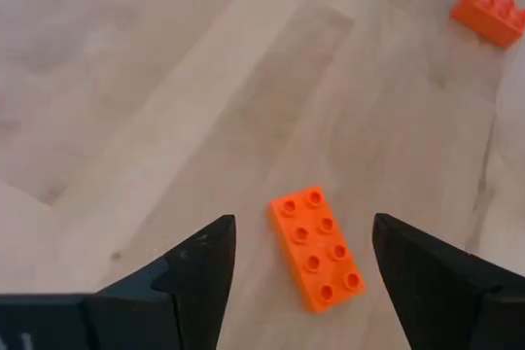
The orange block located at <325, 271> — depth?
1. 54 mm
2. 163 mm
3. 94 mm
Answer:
2
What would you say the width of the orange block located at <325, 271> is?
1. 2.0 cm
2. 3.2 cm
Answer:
2
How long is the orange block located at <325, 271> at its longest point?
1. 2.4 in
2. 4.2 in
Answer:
1
